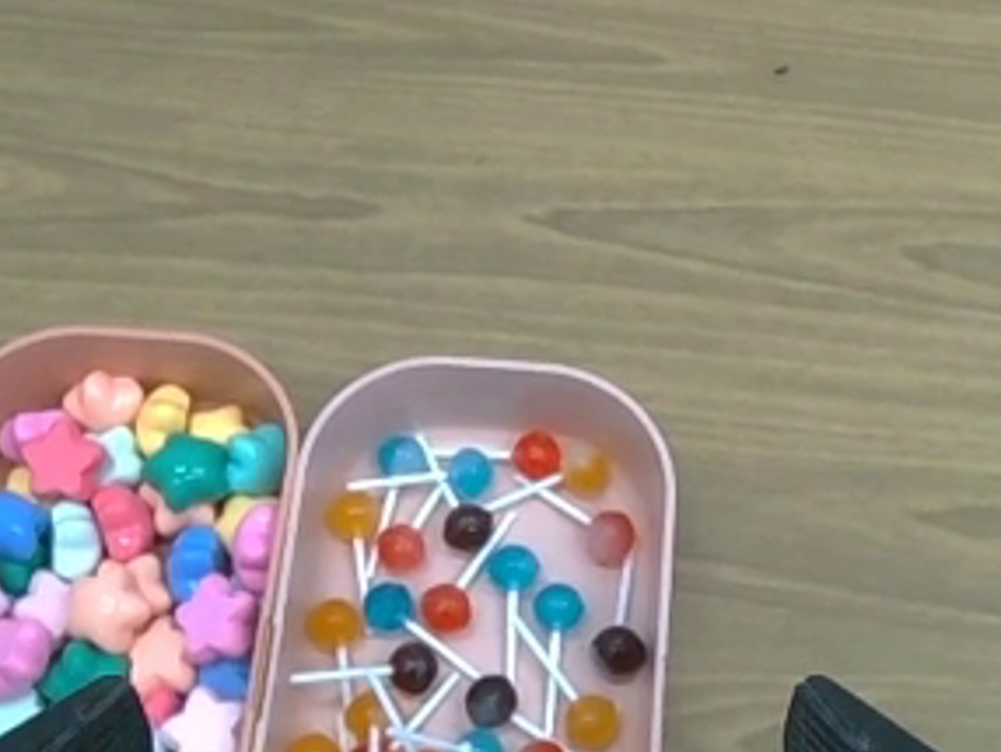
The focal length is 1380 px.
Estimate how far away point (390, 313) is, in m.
0.439
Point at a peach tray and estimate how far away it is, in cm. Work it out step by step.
Position in the image: (456, 400)
Endpoints: (259, 714), (661, 739)
Size in the image = sqrt((661 - 259)^2 + (739 - 714)^2) = 403 px
Physical size ≈ 10.7 cm
Depth = focal length * physical size / size in the image = 1380 * 10.7 / 403 = 36.6 cm
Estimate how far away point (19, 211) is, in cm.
45.6
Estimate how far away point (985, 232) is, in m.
0.450
